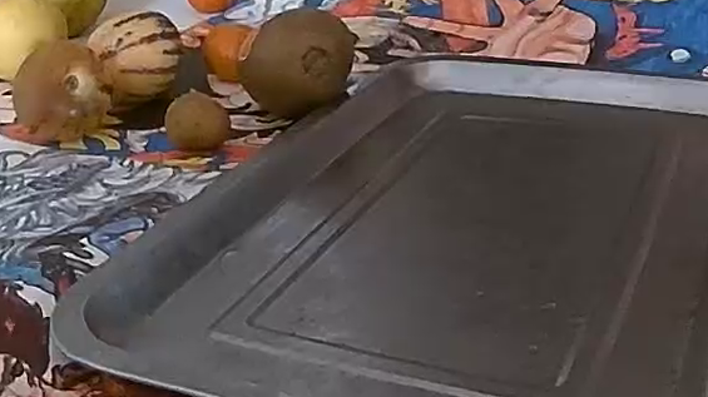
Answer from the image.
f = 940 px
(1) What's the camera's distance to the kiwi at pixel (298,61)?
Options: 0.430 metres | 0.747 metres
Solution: 0.430 metres
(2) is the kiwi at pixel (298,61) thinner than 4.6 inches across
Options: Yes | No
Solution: Yes
